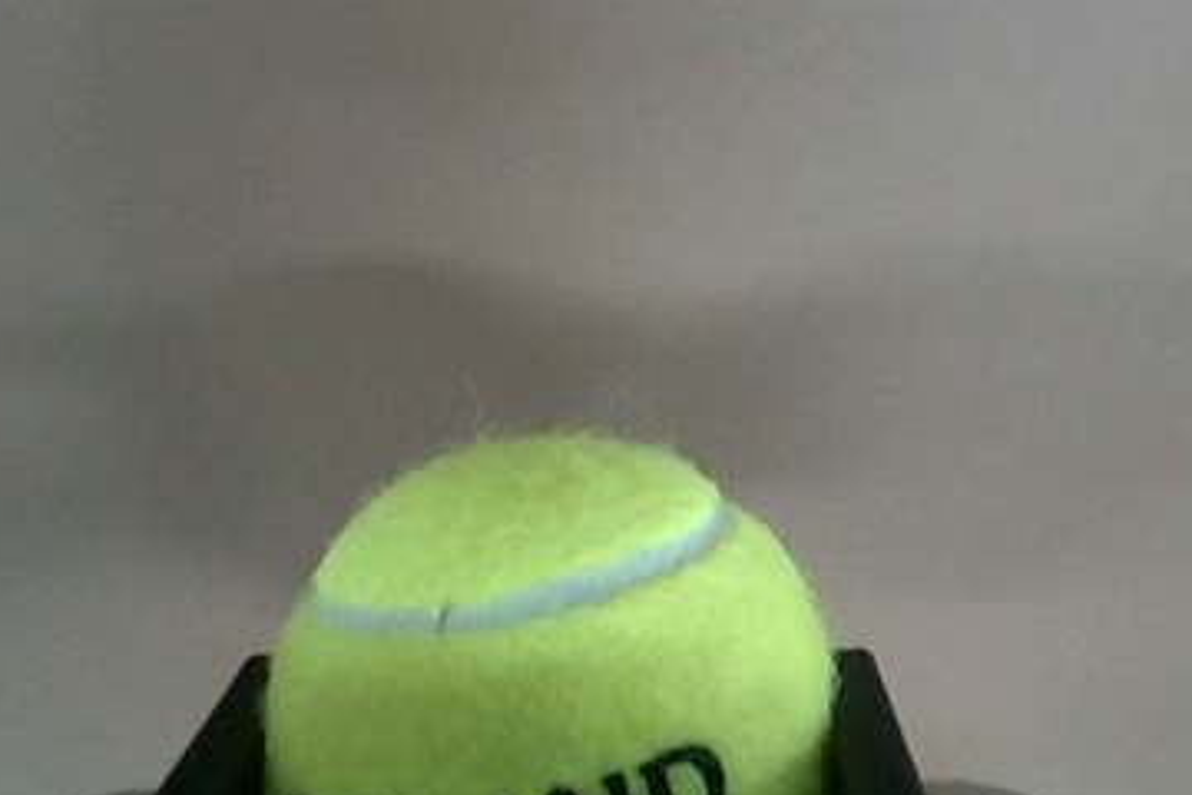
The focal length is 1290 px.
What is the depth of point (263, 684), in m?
0.146
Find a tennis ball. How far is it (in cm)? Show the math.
Pixel: (551, 677)
Endpoints: (269, 730), (826, 730)
Size in the image = 826 - 269 = 557 px
Actual size ≈ 5.5 cm
Depth = focal length · actual size / size in the image = 1290 · 5.5 / 557 = 12.7 cm
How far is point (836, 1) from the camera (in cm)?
18.8
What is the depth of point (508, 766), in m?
0.114
